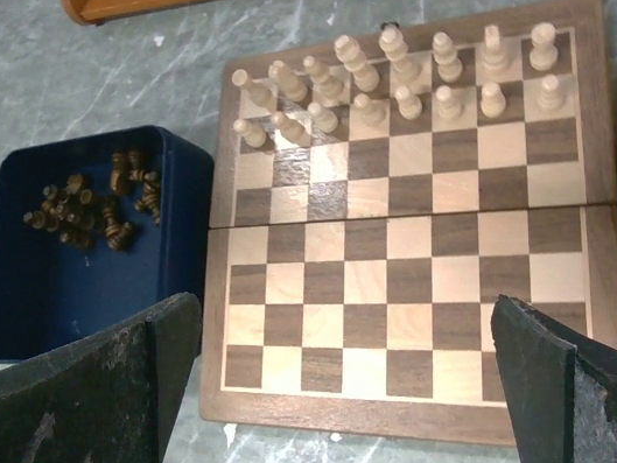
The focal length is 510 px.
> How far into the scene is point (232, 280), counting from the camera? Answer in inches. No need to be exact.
15 in
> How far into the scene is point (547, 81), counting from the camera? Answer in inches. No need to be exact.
11 in
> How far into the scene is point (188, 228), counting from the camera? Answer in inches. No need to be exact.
16 in
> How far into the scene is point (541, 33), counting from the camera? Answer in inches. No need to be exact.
12 in
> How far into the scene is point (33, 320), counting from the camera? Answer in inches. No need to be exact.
19 in
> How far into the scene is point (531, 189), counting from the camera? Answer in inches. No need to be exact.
12 in
